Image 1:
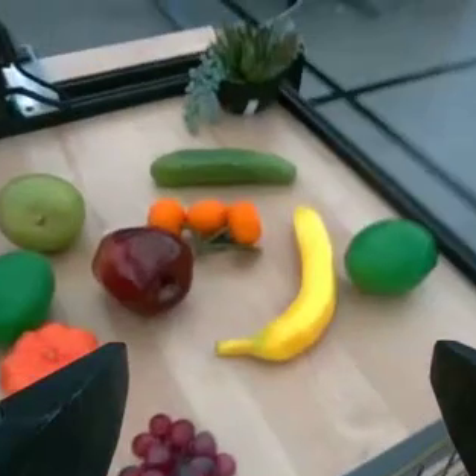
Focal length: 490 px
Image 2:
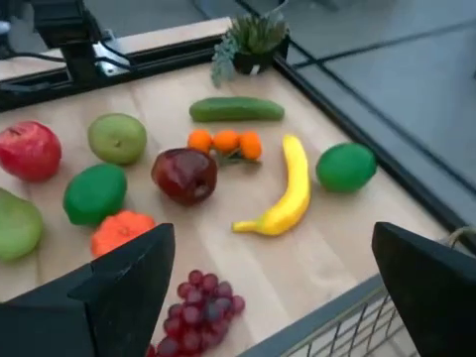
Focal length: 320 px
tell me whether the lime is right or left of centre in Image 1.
right

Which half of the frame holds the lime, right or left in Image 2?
right

